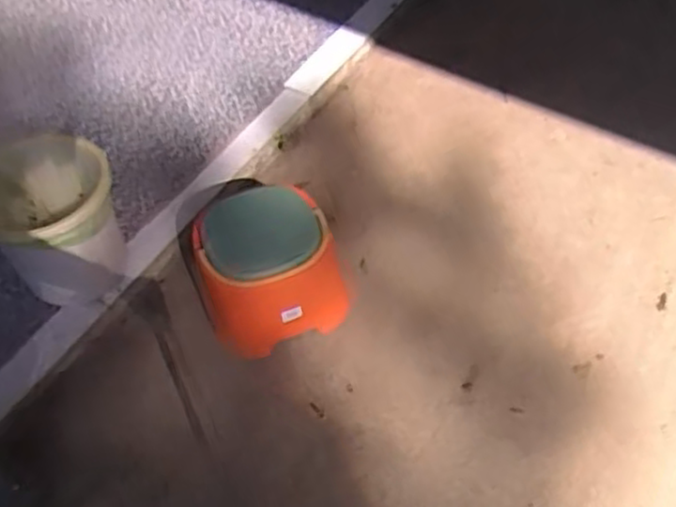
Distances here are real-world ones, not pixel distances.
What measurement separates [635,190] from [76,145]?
1.270m

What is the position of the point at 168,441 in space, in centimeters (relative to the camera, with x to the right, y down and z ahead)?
(-35.4, 39.4, 154.6)

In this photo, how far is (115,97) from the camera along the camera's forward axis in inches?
81.50

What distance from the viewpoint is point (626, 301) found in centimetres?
154.3

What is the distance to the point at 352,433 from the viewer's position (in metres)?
1.407

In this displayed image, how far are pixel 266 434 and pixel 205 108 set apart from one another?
2.909ft

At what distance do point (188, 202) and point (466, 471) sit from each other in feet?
2.877

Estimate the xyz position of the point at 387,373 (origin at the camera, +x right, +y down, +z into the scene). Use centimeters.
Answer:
(9.9, 23.9, 147.3)

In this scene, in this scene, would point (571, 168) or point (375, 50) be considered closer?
point (571, 168)

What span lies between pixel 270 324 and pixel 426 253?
1.387 feet

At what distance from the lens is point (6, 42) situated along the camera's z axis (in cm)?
214.5

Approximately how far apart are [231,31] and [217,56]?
10.2cm

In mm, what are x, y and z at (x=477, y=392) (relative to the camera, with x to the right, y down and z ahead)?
(273, 273, 1442)

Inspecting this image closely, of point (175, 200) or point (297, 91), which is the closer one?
point (175, 200)

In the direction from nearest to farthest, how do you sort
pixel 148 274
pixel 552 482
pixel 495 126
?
pixel 552 482
pixel 148 274
pixel 495 126

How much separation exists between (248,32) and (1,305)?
1.032m

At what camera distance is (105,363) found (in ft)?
5.294

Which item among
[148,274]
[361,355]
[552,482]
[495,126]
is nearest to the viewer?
[552,482]

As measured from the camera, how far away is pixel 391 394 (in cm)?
144.2

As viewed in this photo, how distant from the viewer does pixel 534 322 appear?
1527 millimetres

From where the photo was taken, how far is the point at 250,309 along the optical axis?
1462mm

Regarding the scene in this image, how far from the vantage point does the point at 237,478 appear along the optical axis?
4.779 feet

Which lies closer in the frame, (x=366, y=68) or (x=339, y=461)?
(x=339, y=461)
